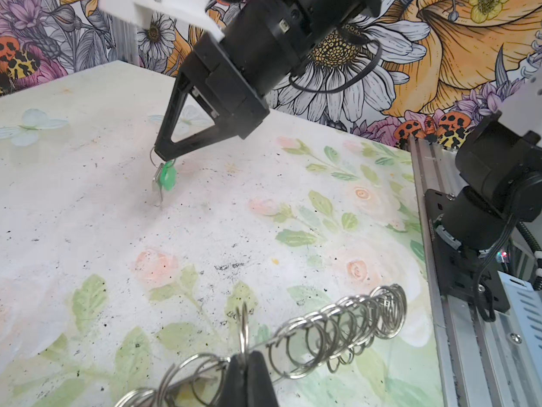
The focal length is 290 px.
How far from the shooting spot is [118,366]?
21.7cm

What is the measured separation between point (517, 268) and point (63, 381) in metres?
0.520

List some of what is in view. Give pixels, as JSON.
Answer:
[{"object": "green-tagged key", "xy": [168, 176]}, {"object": "keyring", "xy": [337, 328]}]

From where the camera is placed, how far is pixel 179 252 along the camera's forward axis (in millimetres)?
309

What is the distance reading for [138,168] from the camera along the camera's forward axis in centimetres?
40.2

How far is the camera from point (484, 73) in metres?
0.580

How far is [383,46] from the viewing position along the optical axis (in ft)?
1.969

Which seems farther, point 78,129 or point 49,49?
point 49,49

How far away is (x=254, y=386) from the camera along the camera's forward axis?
7.6cm

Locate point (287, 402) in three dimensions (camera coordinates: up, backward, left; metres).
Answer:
(-0.144, -0.226, -0.011)

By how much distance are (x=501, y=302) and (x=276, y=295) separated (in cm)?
25.4

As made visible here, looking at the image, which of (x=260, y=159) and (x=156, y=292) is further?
(x=260, y=159)

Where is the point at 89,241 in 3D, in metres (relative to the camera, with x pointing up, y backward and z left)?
(-0.038, -0.295, 0.194)

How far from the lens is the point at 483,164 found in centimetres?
34.1

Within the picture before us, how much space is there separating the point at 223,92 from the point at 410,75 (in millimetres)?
537

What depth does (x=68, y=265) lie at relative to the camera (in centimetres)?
27.0

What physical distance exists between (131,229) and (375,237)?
11.96 inches

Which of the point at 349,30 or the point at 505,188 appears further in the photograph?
the point at 349,30
